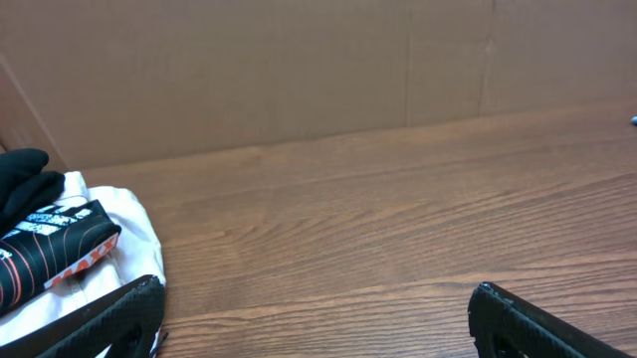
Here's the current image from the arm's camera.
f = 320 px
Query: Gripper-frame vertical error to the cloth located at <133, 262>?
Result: 15.1 cm down
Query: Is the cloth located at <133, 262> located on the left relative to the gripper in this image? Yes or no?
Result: Yes
